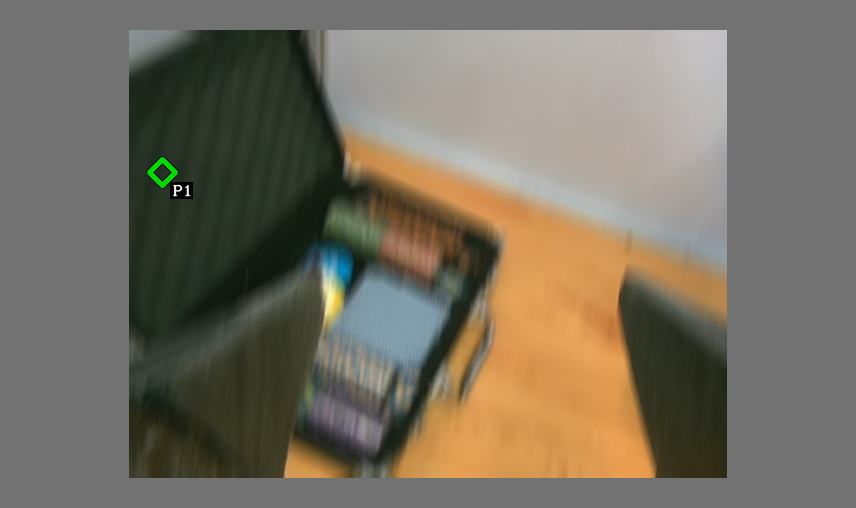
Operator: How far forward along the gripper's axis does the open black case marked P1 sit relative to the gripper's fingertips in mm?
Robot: Looks like 221 mm.
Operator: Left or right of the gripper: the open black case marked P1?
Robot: The open black case marked P1? left.
